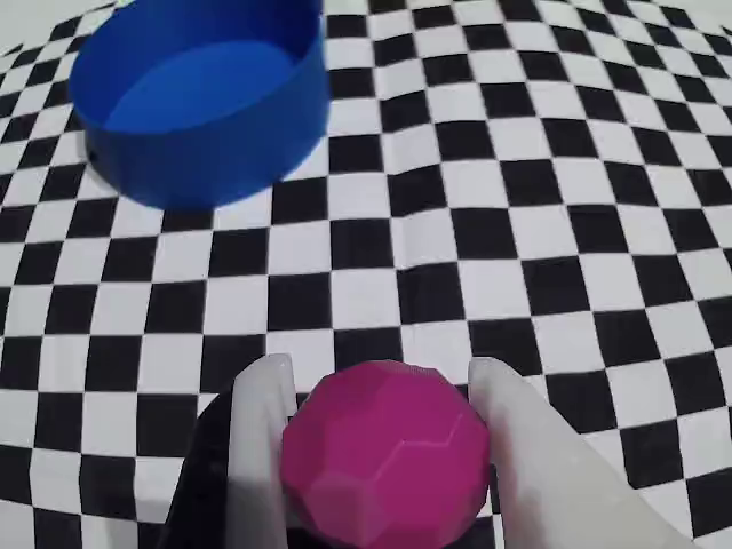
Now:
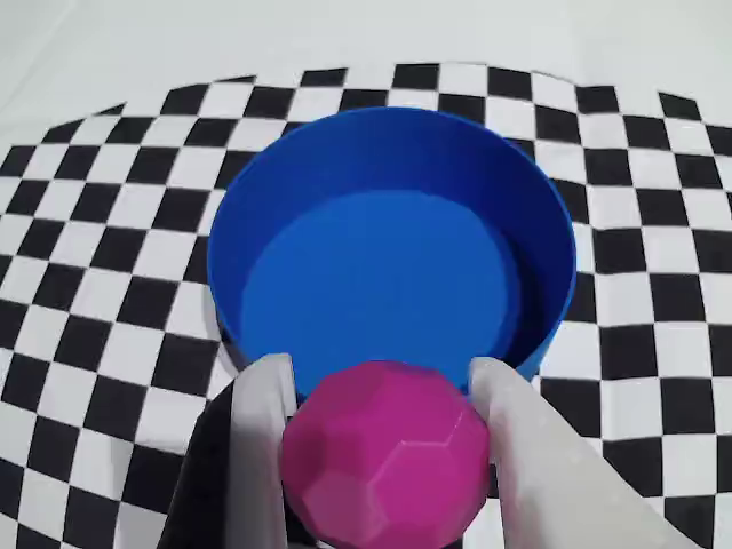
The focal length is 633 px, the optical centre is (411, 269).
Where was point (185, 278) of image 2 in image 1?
[65, 130]
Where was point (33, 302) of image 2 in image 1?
out of view
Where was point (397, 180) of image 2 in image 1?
[216, 34]
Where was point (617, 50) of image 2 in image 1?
out of view
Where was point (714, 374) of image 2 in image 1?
[488, 116]
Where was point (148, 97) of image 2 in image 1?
[41, 33]
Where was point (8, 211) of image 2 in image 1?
out of view
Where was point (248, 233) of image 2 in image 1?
[106, 81]
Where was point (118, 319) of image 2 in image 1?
[17, 170]
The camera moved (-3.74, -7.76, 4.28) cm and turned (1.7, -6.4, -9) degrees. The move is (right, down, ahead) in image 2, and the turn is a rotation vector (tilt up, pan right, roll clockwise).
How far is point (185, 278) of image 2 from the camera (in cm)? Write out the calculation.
Same point in image 1: (65, 130)
Lens distortion: too large to triangulate
Depth ~ 20.3 cm
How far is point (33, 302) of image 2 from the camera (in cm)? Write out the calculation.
Same point in image 1: out of view, so can't triangulate
Depth ~ 19.3 cm
